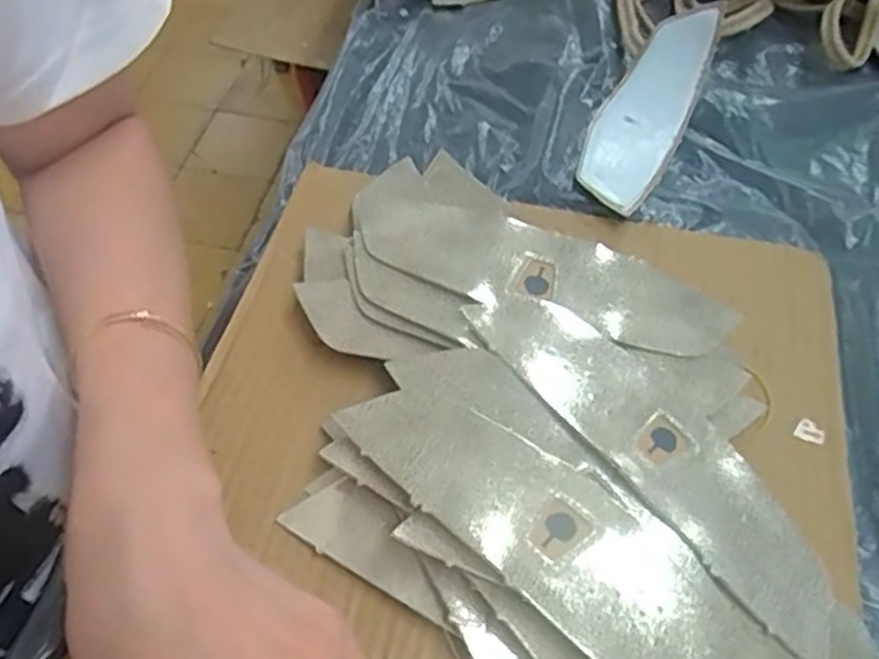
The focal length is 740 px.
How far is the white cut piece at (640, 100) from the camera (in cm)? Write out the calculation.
Edges: (714, 6), (607, 209)
Physical span ≈ 13.4 cm
Span in pixels = √((714 - 607)² + (209 - 6)²) = 229 px
Depth = focal length · physical span / span in pixels = 740 · 13.4 / 229 = 43.3 cm
